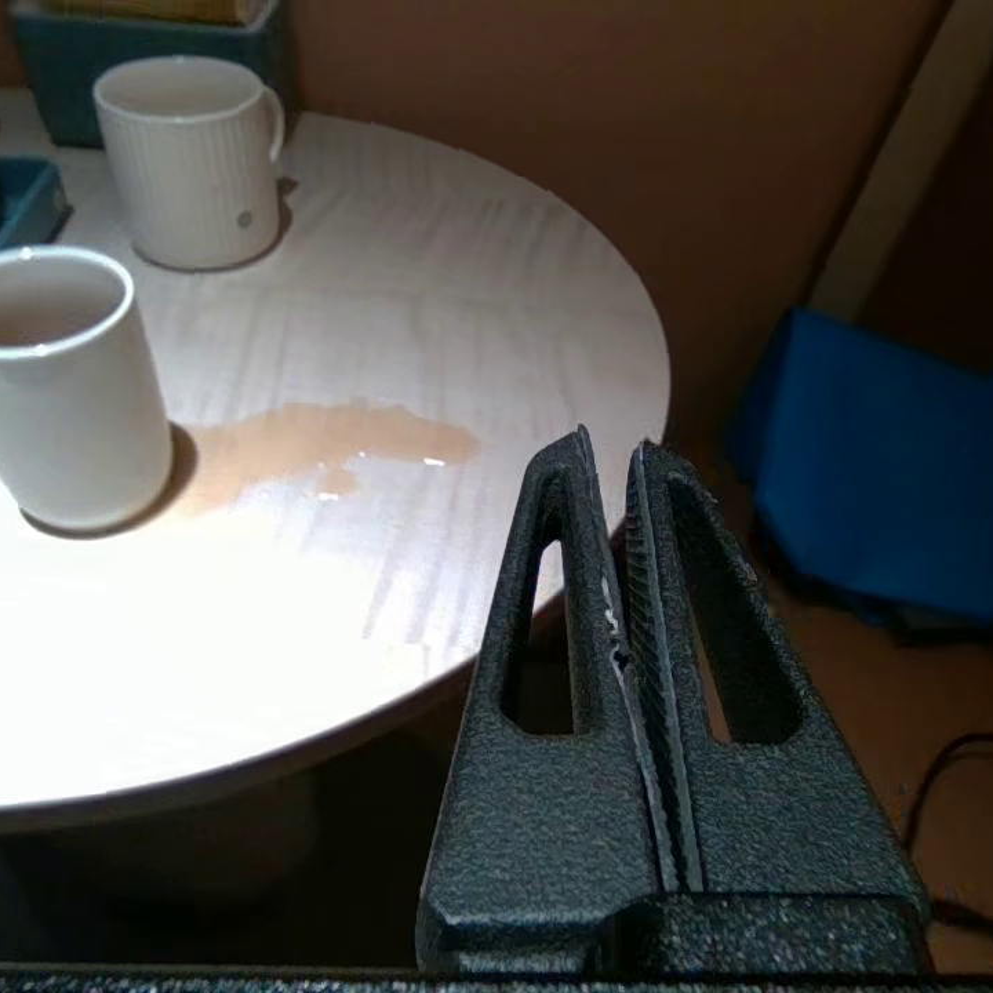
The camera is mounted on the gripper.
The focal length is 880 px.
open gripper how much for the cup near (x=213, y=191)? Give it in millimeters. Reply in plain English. To grasp the cup near (x=213, y=191), the gripper must open about 91 millimeters.
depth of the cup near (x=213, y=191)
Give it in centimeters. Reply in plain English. In this image, the depth of the cup near (x=213, y=191) is roughly 51 centimeters.
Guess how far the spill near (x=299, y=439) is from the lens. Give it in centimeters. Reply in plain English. The spill near (x=299, y=439) has a depth from the camera of 44 centimeters.
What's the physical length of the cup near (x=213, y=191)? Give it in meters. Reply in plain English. The span of the cup near (x=213, y=191) along its longest direction is 0.13 meters.
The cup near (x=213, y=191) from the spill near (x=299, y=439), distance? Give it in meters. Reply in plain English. Taking depth into account, the cup near (x=213, y=191) and the spill near (x=299, y=439) are 0.18 meters apart.
